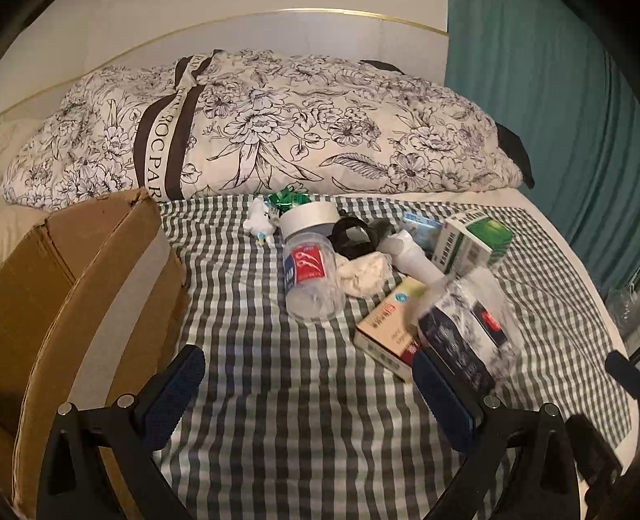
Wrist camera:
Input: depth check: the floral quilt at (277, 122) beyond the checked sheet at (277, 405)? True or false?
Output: True.
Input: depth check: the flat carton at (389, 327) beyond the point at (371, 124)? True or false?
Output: False.
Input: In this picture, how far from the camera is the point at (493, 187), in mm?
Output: Around 536 millimetres.
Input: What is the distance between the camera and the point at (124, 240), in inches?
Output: Around 5.7 inches.
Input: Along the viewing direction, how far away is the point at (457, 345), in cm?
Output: Around 18.3 centimetres.
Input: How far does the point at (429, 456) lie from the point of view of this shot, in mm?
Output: Around 153 millimetres.
